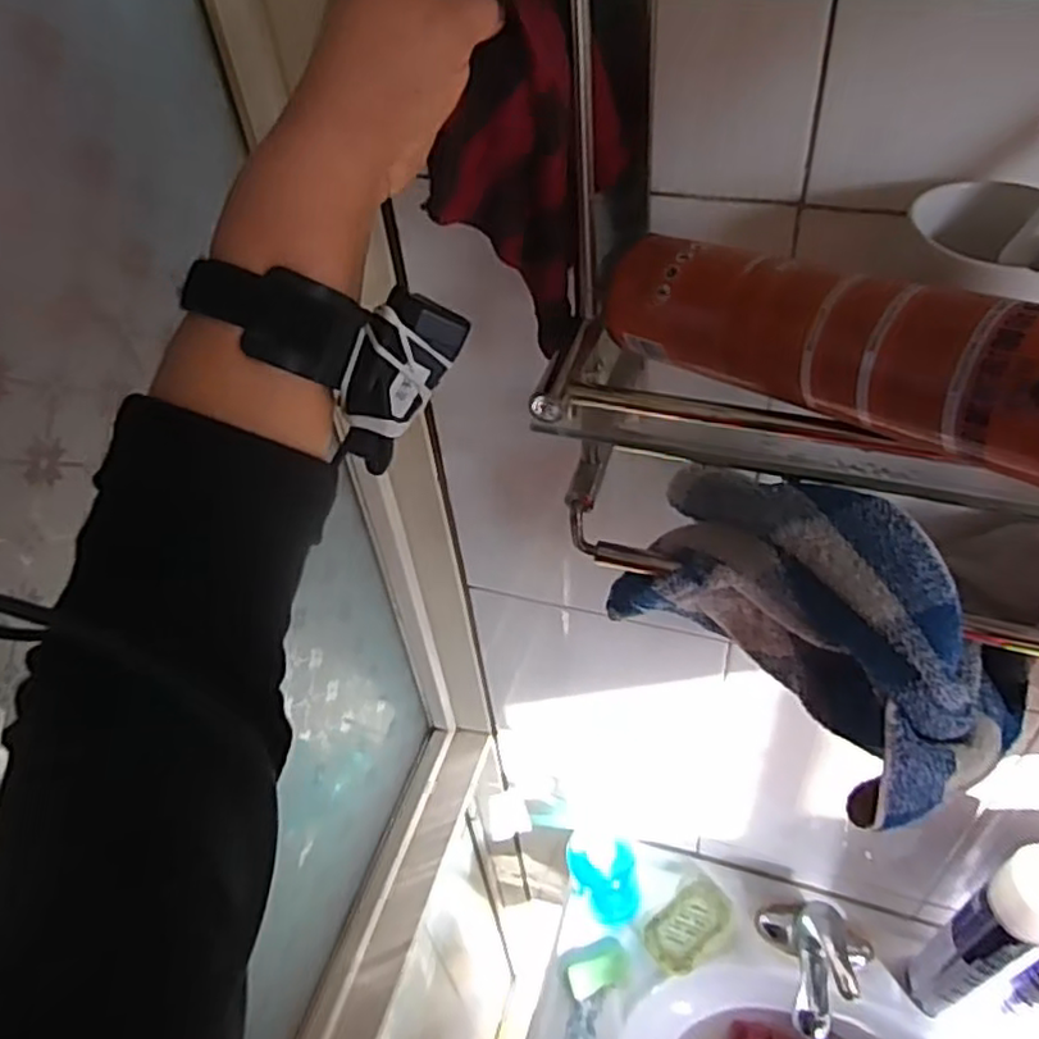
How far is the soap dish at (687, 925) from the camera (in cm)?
95.5
